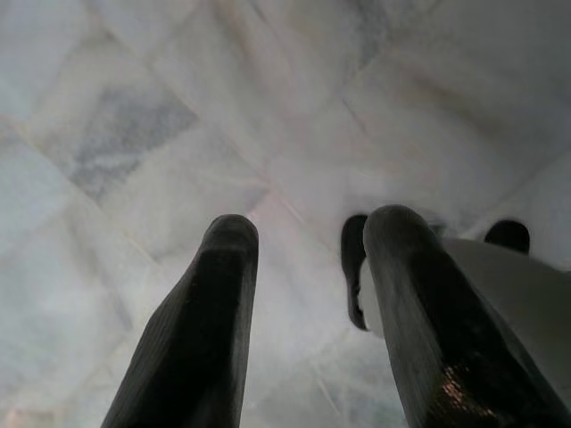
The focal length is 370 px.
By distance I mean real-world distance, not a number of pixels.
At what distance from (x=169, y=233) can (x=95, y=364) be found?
0.980 feet

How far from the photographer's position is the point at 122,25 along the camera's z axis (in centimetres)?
64.4

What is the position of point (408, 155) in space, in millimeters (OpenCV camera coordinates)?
(203, -98, 618)

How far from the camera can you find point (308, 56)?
62.1 cm

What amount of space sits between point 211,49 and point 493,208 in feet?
1.825

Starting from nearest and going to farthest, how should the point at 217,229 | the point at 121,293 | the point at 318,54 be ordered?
the point at 217,229 → the point at 318,54 → the point at 121,293

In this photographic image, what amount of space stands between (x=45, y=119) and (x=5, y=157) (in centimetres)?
10.9

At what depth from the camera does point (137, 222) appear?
66.6 centimetres

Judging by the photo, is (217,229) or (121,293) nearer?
(217,229)

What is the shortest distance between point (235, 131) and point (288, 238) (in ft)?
0.690

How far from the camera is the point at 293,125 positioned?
63.0 centimetres

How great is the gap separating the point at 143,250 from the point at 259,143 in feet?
0.952

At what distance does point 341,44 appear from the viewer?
0.616 meters

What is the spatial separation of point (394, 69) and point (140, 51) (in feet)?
1.465

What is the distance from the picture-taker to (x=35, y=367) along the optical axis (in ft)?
2.311

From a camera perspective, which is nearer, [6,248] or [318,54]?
[318,54]

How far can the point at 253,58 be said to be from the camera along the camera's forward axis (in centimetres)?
62.9

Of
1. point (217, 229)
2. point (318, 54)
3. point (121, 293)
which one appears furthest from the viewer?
point (121, 293)

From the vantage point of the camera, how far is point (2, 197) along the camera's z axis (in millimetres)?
686

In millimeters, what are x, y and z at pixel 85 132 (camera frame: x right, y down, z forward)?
(-374, -149, 663)

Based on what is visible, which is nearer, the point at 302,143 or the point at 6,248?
the point at 302,143

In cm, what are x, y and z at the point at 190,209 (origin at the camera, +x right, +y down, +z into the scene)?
(-17.7, -0.6, 65.5)

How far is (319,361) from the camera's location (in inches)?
25.68
